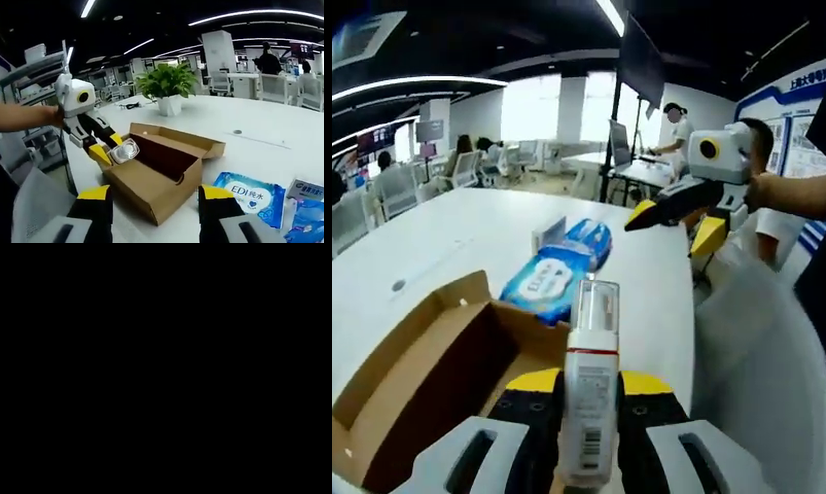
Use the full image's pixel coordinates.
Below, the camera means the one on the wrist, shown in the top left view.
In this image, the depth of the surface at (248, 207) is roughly 18.5 centimetres.
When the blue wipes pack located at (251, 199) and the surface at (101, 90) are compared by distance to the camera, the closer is the blue wipes pack located at (251, 199).
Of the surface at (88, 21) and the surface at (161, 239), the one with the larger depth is the surface at (88, 21).
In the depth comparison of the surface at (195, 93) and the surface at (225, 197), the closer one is the surface at (225, 197).
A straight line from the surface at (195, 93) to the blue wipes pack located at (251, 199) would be 74.0 centimetres long.
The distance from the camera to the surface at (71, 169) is 47.1 centimetres.
